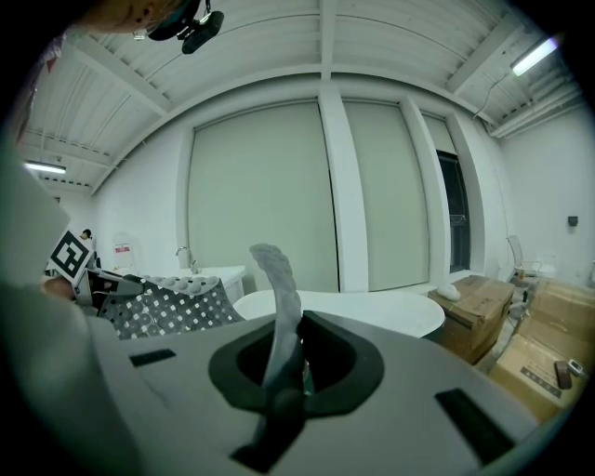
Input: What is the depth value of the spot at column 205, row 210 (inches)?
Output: Estimated at 52.7 in.
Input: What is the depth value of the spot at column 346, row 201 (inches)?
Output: Estimated at 43.4 in.
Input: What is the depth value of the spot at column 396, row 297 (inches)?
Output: Estimated at 36.9 in.
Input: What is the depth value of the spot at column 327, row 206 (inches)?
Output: Estimated at 50.3 in.
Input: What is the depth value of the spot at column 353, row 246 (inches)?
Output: Estimated at 43.6 in.
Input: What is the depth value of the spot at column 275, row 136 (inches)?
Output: Estimated at 50.2 in.
